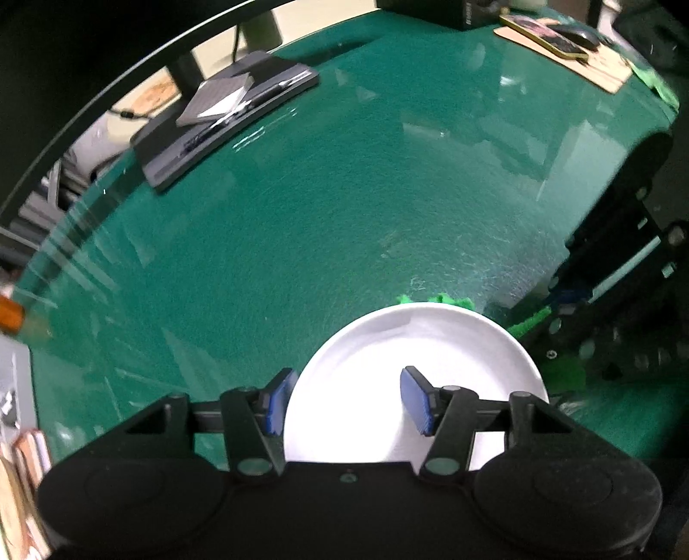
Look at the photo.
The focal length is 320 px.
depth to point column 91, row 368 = 22.2 cm.
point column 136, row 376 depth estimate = 21.2 cm.
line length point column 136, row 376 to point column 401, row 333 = 20.6 cm.
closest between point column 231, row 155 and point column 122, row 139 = Point column 231, row 155.
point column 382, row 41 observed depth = 34.5 cm.
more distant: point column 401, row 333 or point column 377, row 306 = Point column 377, row 306.
